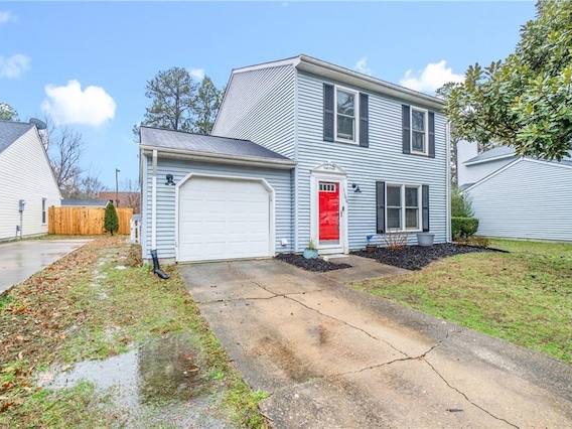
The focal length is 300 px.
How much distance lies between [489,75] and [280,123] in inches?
217

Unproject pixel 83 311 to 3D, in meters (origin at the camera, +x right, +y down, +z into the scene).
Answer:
(-2.90, 1.39, 4.32)

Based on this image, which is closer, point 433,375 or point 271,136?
point 433,375

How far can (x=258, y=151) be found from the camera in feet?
30.3

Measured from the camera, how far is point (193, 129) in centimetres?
2447

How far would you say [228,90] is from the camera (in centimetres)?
1401

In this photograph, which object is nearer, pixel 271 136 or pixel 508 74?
pixel 508 74

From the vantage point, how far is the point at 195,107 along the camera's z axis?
80.0 ft

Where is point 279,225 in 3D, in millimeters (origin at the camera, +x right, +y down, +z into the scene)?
(-186, 297, 8535)

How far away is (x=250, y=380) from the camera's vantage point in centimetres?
254

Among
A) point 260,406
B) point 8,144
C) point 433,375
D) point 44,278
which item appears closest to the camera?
point 260,406

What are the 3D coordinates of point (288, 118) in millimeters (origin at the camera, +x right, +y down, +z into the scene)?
(74, -2825, 8780)

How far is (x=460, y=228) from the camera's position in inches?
560

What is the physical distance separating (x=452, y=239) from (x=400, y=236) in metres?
4.32

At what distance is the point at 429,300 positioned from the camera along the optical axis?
4.85 meters

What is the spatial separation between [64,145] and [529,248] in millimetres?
36814

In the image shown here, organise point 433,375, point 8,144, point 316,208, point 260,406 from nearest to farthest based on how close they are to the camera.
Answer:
1. point 260,406
2. point 433,375
3. point 316,208
4. point 8,144

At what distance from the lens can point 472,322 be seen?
3.91m

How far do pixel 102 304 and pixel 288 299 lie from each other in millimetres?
2872

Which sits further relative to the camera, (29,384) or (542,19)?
(542,19)

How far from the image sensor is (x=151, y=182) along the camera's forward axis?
7.05 m

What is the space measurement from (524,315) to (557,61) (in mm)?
5348

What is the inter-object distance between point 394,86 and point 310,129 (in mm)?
3394
